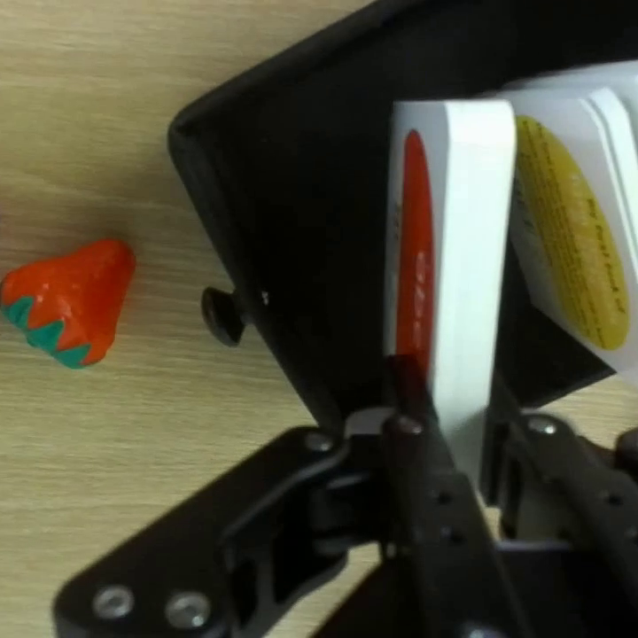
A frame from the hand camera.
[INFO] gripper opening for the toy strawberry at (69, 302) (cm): 4
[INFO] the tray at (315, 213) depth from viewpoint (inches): 10
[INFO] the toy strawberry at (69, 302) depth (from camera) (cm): 23
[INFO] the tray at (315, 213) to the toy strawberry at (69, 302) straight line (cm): 10
